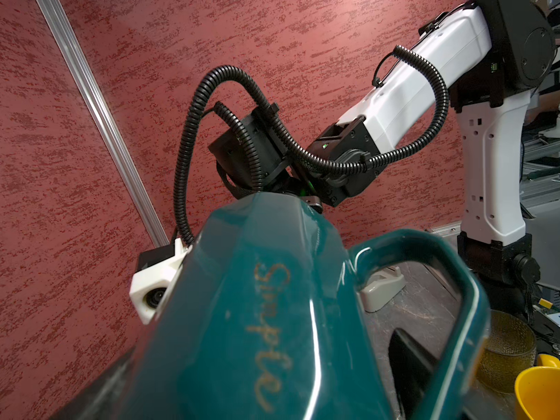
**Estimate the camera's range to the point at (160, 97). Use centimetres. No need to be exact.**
64 cm

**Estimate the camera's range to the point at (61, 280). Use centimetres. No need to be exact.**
45 cm

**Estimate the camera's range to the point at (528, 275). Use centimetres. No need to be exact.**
34 cm

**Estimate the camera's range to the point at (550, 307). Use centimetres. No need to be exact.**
41 cm

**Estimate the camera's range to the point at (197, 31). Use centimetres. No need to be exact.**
59 cm

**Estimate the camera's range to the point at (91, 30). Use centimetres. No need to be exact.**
60 cm

